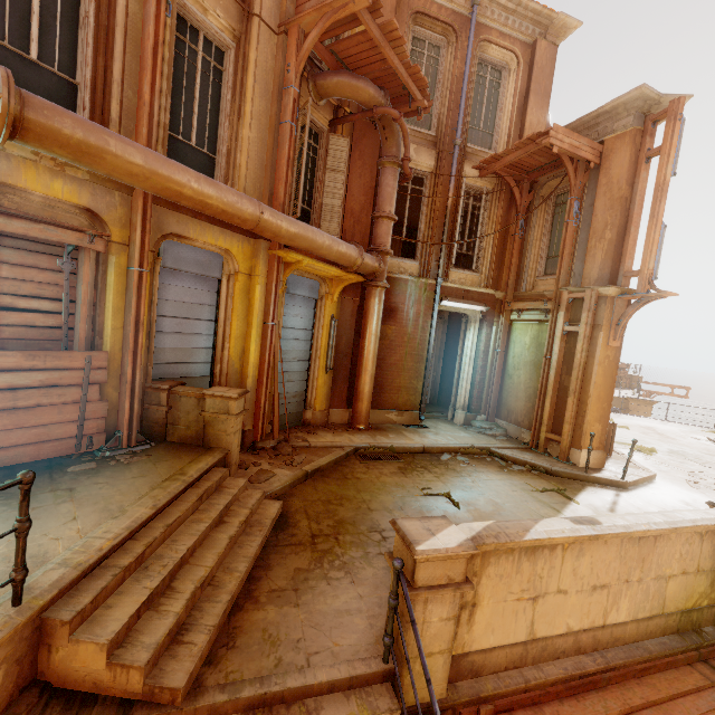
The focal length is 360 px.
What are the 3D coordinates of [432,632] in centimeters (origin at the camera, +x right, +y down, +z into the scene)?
(67, 245, 318)

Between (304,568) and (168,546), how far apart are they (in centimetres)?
158

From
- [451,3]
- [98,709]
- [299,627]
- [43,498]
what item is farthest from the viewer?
[451,3]

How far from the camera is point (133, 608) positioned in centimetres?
302

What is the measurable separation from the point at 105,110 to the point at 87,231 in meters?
1.83

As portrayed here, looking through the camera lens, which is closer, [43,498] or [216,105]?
[43,498]

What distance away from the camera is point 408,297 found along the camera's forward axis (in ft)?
35.3

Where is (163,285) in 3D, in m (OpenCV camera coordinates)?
(-3.34, -1.24, 6.16)

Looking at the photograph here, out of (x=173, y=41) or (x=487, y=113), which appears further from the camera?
(x=487, y=113)

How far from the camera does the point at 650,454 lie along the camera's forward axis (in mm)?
11609

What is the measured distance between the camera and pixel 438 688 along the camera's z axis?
3270mm

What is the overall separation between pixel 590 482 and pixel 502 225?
7.91m

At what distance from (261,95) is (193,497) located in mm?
7411

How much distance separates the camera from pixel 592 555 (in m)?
3.83

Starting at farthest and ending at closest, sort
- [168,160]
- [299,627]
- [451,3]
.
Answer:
[451,3]
[168,160]
[299,627]

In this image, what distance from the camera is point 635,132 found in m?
8.64

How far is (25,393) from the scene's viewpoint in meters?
4.59

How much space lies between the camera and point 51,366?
4.79 m

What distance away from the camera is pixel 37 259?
468 centimetres

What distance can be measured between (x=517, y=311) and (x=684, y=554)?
7965mm

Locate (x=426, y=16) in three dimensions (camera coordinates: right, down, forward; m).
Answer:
(1.95, -9.71, 10.17)

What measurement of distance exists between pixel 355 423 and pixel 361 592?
5.98 meters

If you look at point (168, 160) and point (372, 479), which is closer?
point (168, 160)
